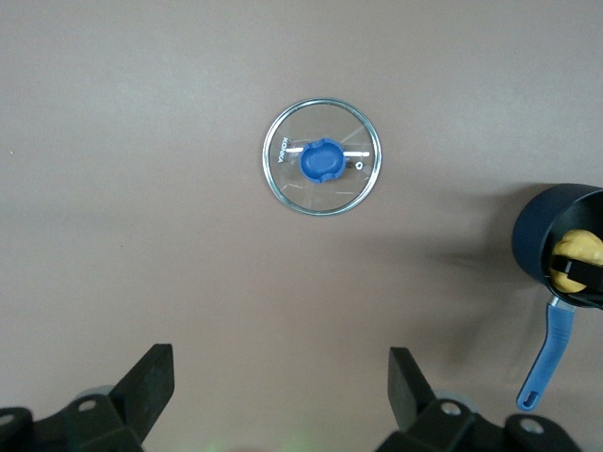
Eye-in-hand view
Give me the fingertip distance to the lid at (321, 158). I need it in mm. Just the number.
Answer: 370
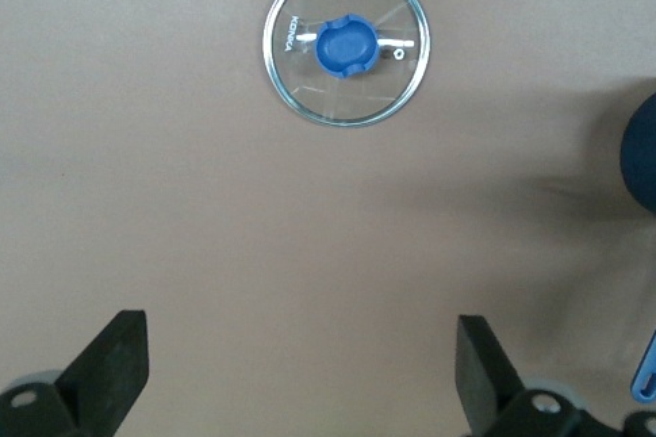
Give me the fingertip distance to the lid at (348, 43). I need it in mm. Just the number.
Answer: 380
